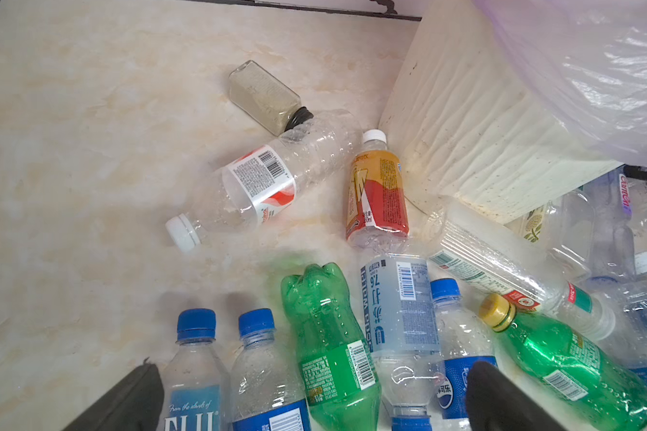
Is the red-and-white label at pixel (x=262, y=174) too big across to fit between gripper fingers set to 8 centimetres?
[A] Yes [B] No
B
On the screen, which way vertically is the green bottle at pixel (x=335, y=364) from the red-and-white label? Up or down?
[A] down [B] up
A
